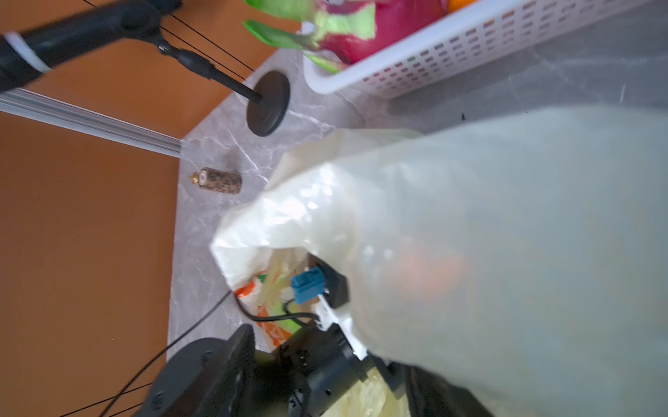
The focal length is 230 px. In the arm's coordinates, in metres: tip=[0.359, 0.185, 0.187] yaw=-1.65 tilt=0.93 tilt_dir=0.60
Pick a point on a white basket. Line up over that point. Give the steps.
White basket: pixel (492, 28)
Going straight down, the gripper lands at: (440, 288)
Offset right in the picture ≈ 0.070 m
Offset up in the picture ≈ 0.178 m
Picture right, in the arm's axes = (cos(yaw), sin(yaw)) = (cos(-1.65), sin(-1.65)) = (-0.079, -0.997)
Picture up, in the arm's axes = (-sin(yaw), cos(yaw)) = (0.997, -0.079)
Move = offset right × picture right + offset up × picture up = 0.070 × (-0.079, -0.997) + 0.178 × (0.997, -0.079) = (0.172, -0.084) m
New position = tip + move = (0.359, 0.185) + (0.172, -0.084) = (0.531, 0.101) m
Distance to move = √(0.172² + (-0.084)²) = 0.191 m
Already lined up (within 0.02 m)? 0.191 ≥ 0.02, so no
